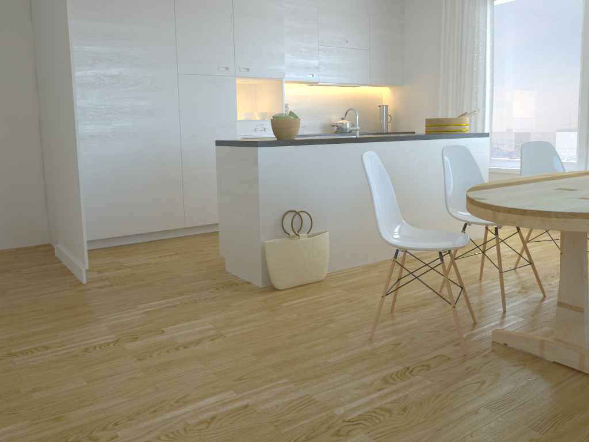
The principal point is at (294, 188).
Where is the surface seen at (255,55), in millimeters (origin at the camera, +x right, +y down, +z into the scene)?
(-400, -1353, 5170)

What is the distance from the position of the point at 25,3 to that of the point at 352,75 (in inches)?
138

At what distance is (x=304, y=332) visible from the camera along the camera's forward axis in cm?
257

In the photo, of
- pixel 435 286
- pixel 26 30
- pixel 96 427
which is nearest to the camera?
pixel 96 427

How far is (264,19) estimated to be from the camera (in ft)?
17.1

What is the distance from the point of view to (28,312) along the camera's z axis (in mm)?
2946

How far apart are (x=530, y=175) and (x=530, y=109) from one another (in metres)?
2.83

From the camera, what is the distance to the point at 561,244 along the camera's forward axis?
3.24 metres

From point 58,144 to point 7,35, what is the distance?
4.37ft

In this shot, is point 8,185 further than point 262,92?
No

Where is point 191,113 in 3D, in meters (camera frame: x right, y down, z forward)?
(-0.98, -0.72, 4.83)

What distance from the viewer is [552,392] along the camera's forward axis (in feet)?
6.38

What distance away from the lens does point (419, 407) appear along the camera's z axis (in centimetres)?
187

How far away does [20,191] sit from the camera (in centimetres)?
461

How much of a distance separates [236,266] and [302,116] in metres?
3.11

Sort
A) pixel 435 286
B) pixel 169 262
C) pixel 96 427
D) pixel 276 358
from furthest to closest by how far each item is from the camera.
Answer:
1. pixel 169 262
2. pixel 435 286
3. pixel 276 358
4. pixel 96 427

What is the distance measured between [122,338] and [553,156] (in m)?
3.07

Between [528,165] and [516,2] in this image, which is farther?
[516,2]

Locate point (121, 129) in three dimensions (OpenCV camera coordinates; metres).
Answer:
(-1.52, -0.52, 4.48)

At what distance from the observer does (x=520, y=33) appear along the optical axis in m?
5.40

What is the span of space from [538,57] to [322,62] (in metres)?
2.29

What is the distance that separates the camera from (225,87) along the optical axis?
5013mm

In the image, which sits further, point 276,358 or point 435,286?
point 435,286
